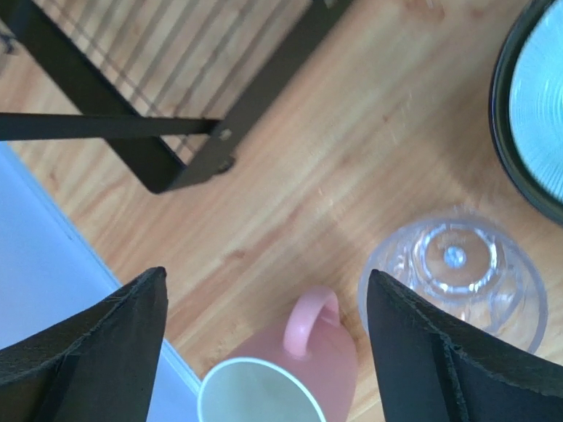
What's nearer the fingertips, the pink mug or the dish rack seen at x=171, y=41?
the pink mug
